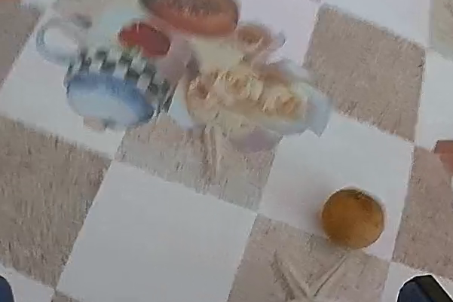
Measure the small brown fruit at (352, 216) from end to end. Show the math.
Real size ≈ 2.5 cm
Endpoints: (338, 246), (365, 192)
Size in the image = √((365 - 338)² + (246 - 192)²) = 60 px
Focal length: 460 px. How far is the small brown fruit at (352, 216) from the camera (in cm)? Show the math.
Distance from the camera = focal length × real size / size in the image = 460 × 2.5 / 60 = 19.2 cm
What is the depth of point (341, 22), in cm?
24.0
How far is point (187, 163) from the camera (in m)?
0.203
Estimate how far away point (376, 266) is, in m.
0.192
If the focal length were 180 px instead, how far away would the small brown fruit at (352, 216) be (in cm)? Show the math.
Distance from the camera = focal length × real size / size in the image = 180 × 2.5 / 60 = 7.5 cm
